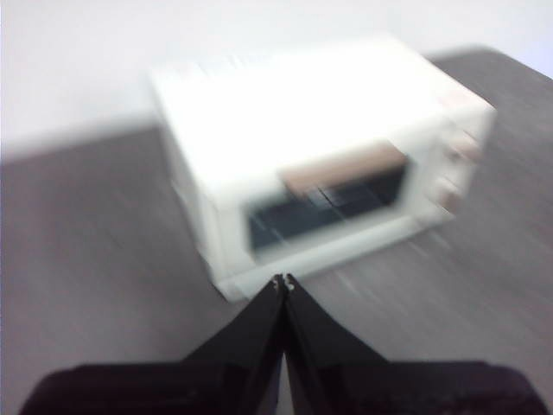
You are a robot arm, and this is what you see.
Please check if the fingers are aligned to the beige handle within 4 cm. No.
